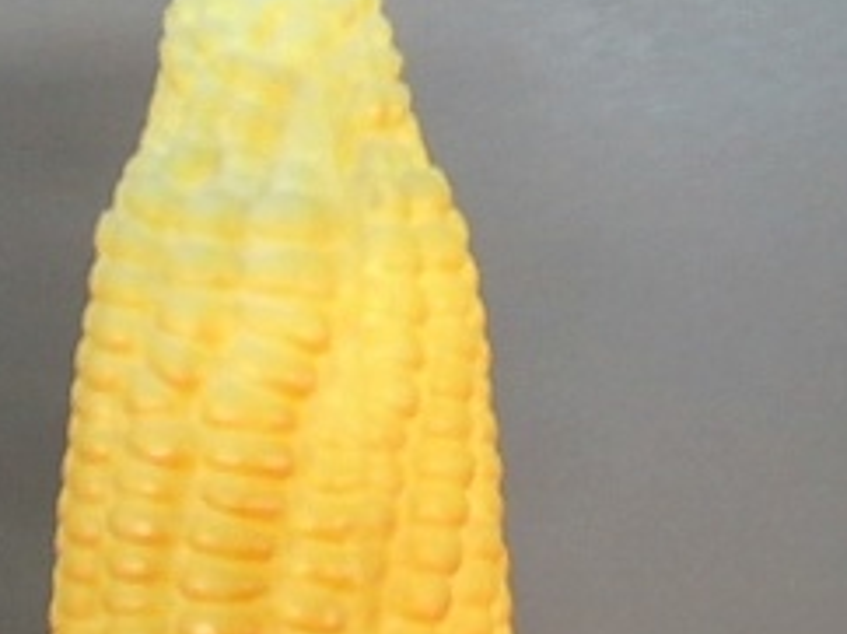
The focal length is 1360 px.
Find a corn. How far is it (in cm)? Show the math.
Pixel: (278, 625)
Opposite edges: (61, 527), (498, 527)
Size in the image = 498 - 61 = 437 px
Physical size ~ 4.0 cm
Distance = focal length * physical size / size in the image = 1360 * 4.0 / 437 = 12.4 cm
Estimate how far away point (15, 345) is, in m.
0.37
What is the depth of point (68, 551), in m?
0.12
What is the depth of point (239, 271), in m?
0.12
